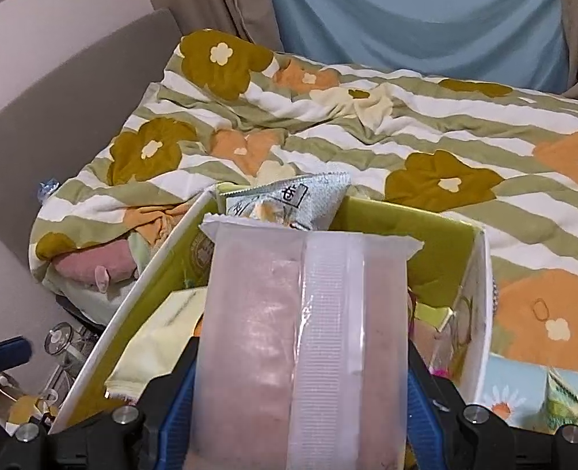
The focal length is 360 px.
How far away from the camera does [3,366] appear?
0.537ft

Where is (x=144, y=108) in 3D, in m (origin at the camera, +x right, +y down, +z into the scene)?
(-0.492, -0.434, 1.080)

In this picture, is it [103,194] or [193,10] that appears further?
[193,10]

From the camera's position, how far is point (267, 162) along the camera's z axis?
0.863 meters

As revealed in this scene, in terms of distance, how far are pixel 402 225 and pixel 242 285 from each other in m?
0.204

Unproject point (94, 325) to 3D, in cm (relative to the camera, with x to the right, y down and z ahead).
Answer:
(-72.6, 32.7, 114.4)

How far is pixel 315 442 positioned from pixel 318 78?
3.705 ft

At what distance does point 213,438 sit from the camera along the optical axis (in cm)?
8.4

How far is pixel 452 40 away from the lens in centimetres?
113.9

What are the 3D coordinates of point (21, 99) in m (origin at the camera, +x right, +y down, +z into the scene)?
(-0.845, -0.440, 0.817)

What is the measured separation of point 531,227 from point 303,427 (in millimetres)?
670

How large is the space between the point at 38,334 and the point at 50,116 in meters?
0.773

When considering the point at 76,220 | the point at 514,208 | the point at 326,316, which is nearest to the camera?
the point at 326,316

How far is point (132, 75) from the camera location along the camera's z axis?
45.53 inches

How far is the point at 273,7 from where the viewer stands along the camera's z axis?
1299 mm

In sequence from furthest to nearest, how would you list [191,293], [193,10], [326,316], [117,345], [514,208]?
[193,10]
[514,208]
[117,345]
[191,293]
[326,316]

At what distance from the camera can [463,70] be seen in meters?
1.212

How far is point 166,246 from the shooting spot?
0.291 meters

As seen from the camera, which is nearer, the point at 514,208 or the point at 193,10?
the point at 514,208

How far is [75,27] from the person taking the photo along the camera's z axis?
0.975 m

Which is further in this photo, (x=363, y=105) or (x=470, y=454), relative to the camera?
(x=363, y=105)

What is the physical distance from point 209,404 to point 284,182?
0.212 metres

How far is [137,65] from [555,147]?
1415 millimetres
